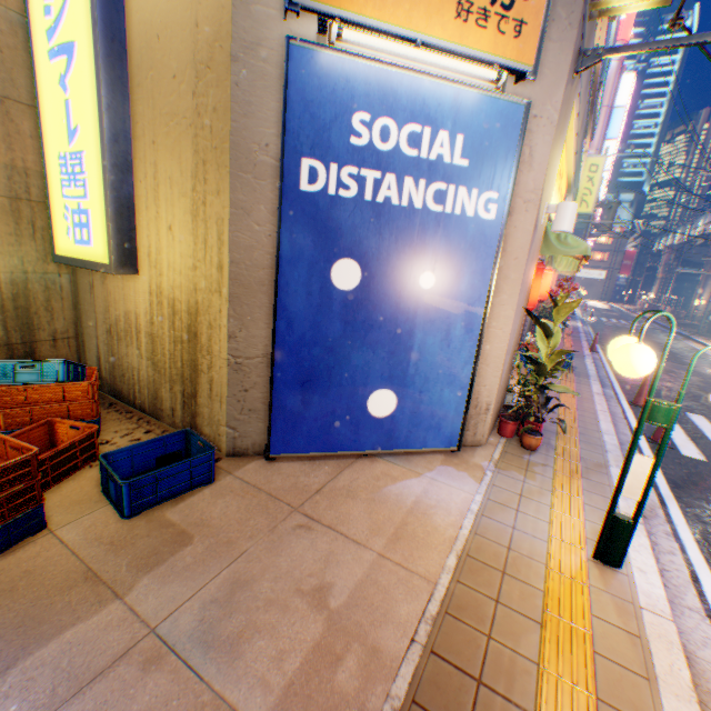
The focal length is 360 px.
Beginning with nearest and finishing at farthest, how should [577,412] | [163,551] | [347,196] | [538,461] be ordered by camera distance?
1. [163,551]
2. [347,196]
3. [538,461]
4. [577,412]

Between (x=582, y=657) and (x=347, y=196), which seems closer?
(x=582, y=657)

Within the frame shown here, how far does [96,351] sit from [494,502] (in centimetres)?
628

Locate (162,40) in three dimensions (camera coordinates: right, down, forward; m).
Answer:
(-2.06, -3.36, 3.79)

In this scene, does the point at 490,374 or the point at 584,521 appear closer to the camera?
the point at 584,521

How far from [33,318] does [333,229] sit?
492 cm

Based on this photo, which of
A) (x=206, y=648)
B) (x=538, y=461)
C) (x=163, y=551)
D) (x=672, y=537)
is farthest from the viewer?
(x=538, y=461)

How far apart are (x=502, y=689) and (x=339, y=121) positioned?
4.81m

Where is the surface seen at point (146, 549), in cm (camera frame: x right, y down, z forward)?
(-179, 165, 303)

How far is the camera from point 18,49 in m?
4.61

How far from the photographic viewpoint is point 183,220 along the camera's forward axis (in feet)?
13.5

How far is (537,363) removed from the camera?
17.6 ft

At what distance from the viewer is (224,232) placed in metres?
3.82

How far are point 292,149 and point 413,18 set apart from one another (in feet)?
5.69

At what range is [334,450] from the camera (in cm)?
461

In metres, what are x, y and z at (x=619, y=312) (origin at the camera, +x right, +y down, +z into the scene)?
(30.87, -5.00, 41.59)

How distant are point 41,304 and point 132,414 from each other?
2212mm

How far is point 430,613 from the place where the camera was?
108 inches

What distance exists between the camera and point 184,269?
427cm

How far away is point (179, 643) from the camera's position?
2352 millimetres

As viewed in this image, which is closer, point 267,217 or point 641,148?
point 267,217

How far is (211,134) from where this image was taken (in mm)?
3678

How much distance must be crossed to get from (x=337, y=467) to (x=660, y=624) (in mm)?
3245
